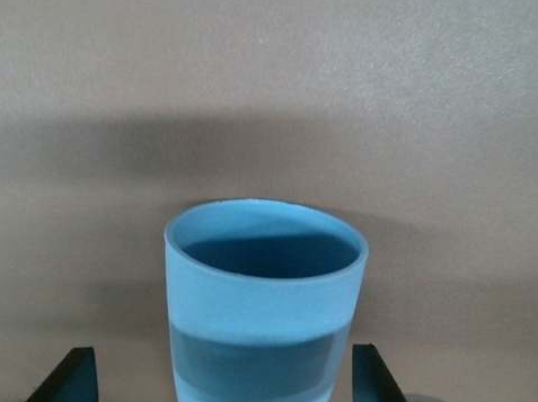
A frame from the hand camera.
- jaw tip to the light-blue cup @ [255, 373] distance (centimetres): 1.5
